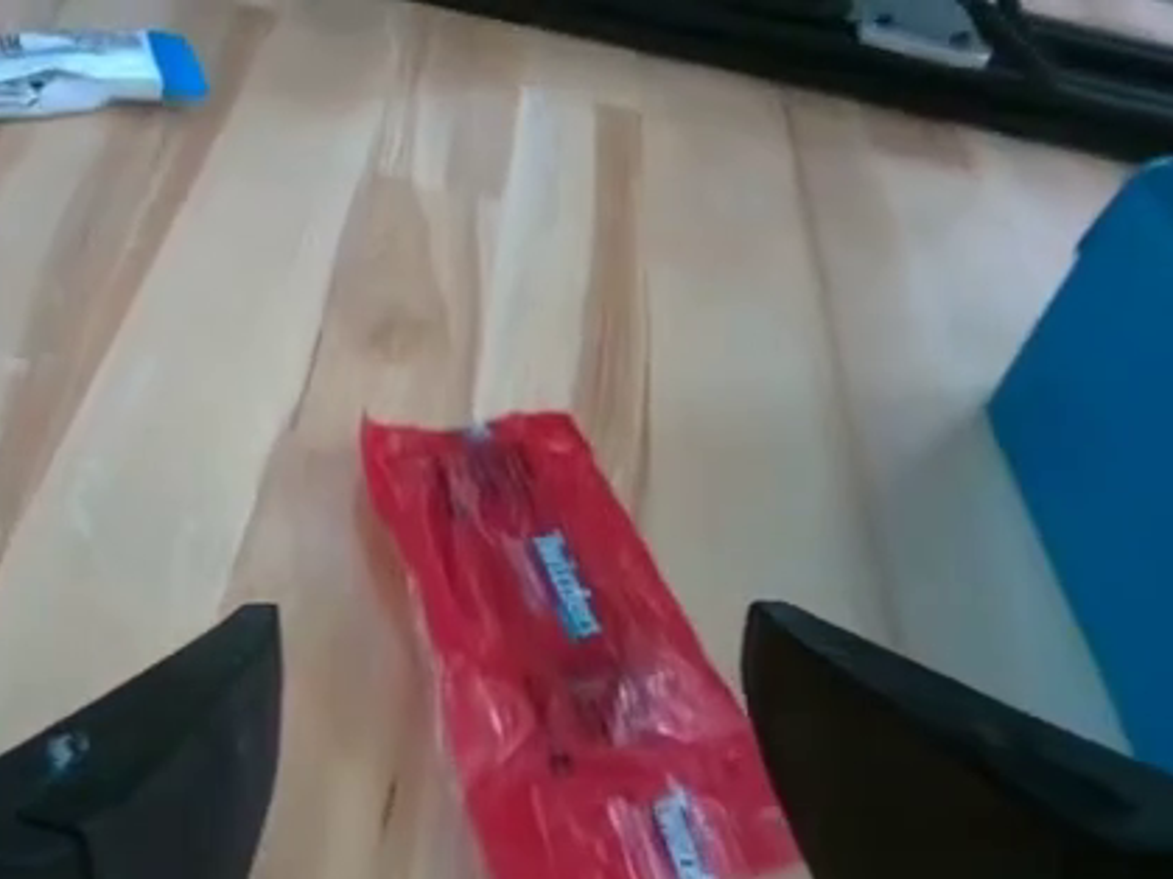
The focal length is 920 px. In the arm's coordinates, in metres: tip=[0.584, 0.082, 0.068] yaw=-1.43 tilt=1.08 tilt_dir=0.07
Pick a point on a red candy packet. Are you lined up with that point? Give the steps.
Red candy packet: at (620, 802)
Going straight down, the gripper lands at: (461, 851)
Gap right in the picture ≈ 0.028 m
Gap up in the picture ≈ 0.009 m
Picture right, in the arm's axes = (cos(yaw), sin(yaw)) = (cos(-1.43), sin(-1.43)) = (0.140, -0.990)
Picture up, in the arm's axes = (-sin(yaw), cos(yaw)) = (0.990, 0.140)
Move = gap right × picture right + gap up × picture up = 0.028 × (0.140, -0.990) + 0.009 × (0.990, 0.140) = (0.013, -0.026) m
Goal = tip + move = (0.584, 0.082) + (0.013, -0.026) = (0.597, 0.056) m
Length of the move = √(0.013² + (-0.026)²) = 0.029 m
Lined up (within 0.02 m)? 0.029 ≥ 0.02, so no
